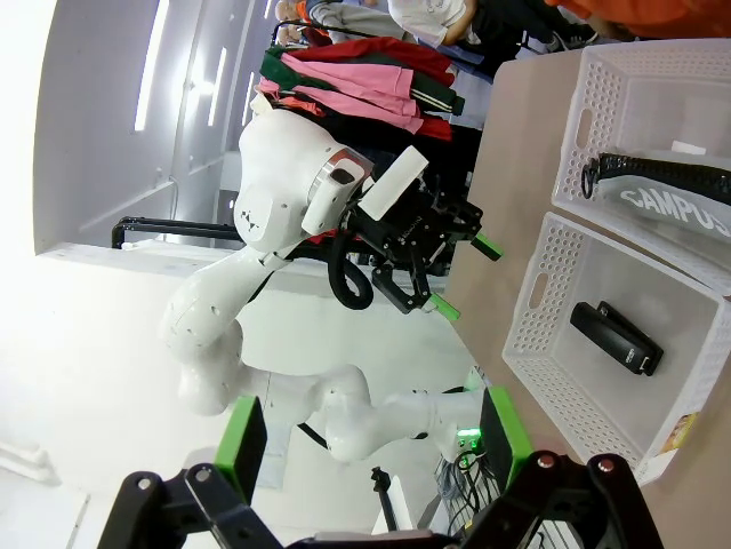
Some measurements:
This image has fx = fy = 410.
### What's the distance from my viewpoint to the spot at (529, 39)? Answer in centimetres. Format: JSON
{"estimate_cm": 176.5}

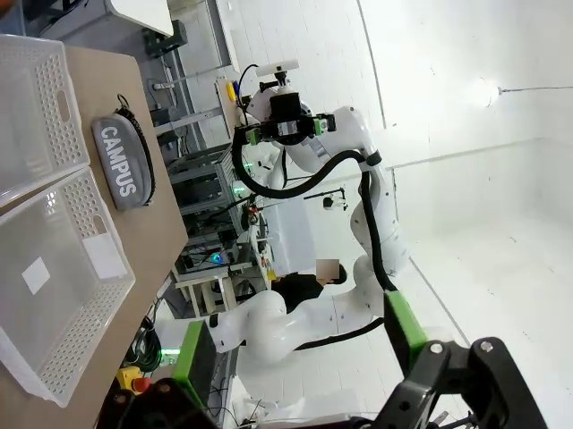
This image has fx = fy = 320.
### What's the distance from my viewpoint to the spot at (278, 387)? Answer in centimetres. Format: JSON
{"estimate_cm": 281.3}

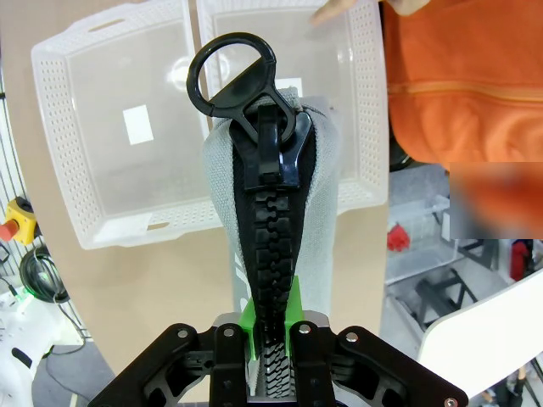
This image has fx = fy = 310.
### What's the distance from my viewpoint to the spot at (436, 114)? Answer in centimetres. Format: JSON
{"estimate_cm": 37.8}

